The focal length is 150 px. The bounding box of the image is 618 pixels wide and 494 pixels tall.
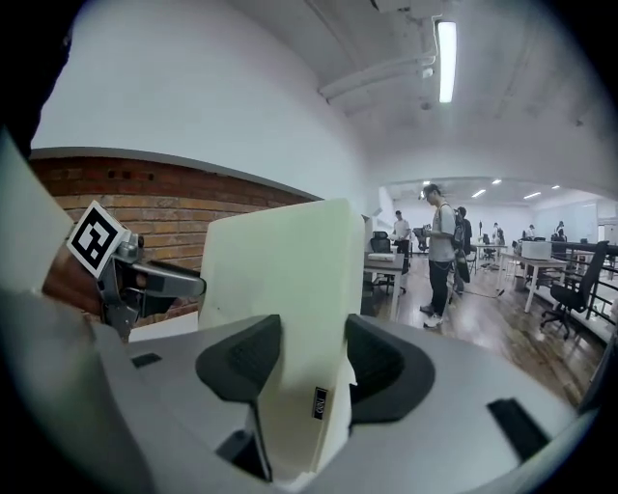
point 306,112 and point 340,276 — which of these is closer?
point 340,276

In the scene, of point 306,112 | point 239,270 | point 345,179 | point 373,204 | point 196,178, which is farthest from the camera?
point 373,204

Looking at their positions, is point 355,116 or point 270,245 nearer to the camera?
point 270,245

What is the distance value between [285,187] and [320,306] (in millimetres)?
1021

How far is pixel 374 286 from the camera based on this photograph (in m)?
2.834

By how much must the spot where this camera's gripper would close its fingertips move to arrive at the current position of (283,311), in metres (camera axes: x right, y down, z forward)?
(-0.013, -0.005, -0.007)

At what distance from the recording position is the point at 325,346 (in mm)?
87

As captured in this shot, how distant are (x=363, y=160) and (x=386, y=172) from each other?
0.520 m

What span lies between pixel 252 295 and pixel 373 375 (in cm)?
10.2

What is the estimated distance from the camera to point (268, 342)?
82 millimetres

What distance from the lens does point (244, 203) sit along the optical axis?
0.842m

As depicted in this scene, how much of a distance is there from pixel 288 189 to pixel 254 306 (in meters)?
1.032

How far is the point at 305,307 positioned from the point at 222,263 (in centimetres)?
9.7

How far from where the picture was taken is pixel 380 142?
2426 mm

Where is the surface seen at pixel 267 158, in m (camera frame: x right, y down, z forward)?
(-0.265, -0.531, 0.804)

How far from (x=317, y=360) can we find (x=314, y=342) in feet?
0.045

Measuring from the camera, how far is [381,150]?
2466 mm

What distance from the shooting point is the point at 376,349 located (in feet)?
0.210

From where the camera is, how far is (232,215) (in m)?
0.783

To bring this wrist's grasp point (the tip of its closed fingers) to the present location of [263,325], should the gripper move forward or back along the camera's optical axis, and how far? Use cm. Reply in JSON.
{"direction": "back", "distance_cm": 2.6}

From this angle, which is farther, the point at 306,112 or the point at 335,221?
the point at 306,112

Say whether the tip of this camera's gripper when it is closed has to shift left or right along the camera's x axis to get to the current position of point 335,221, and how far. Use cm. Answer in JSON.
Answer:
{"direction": "right", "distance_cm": 2.4}

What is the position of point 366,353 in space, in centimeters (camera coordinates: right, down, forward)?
(3.2, 6.3, 7.1)

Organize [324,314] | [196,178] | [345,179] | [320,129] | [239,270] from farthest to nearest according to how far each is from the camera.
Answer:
[345,179] > [320,129] > [196,178] > [239,270] > [324,314]

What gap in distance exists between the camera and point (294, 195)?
3.975 feet

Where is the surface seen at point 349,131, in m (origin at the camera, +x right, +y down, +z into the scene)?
(0.591, -1.777, 1.917)

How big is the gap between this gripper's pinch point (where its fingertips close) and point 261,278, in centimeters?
4.2
